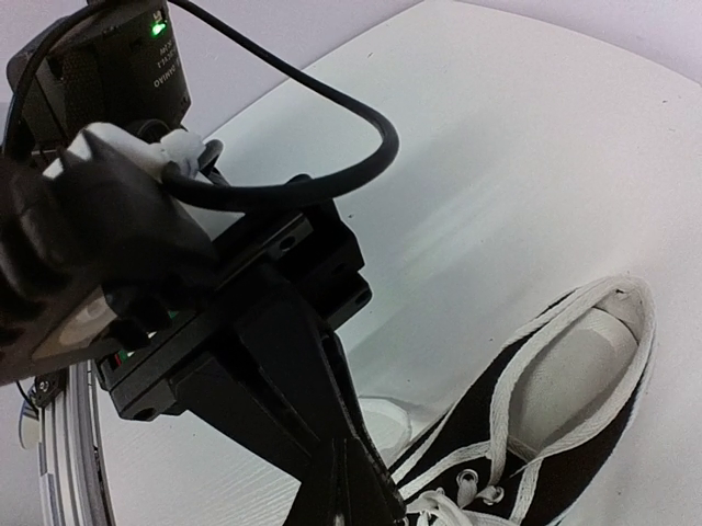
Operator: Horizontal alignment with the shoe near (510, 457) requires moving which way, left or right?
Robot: right
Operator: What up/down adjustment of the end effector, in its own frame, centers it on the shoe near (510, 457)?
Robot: down 4 centimeters
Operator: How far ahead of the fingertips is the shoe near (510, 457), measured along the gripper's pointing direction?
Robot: 2 centimeters
